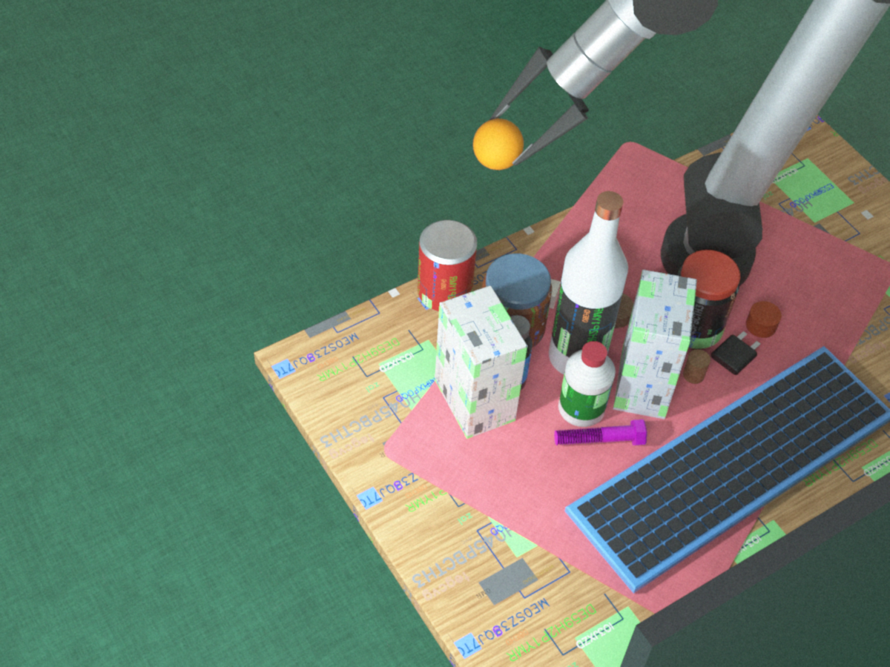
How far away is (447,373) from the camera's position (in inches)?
65.48

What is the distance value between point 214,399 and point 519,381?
3.332ft

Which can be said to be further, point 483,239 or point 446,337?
point 483,239

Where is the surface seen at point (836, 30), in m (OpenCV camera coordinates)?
(0.432, -0.336, 1.486)

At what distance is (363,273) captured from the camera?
2685 mm

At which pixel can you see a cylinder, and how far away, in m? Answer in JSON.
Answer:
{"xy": [696, 366], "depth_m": 1.713}

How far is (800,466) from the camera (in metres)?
1.656

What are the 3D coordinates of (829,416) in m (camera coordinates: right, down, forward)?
(0.486, 0.105, 1.700)

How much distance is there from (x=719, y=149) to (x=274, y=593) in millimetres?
1031

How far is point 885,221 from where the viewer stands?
1.927 metres

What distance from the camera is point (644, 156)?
1980mm

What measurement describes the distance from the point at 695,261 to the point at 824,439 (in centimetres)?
27.4

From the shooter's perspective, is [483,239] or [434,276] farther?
[483,239]

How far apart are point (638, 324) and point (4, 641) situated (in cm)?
124.2

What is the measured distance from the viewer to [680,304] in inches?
63.04

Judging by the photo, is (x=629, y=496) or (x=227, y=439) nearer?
(x=629, y=496)

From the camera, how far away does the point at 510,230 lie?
276.8cm

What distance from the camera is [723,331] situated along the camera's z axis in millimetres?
1768

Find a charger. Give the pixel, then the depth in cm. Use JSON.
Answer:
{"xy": [735, 353], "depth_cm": 175.6}
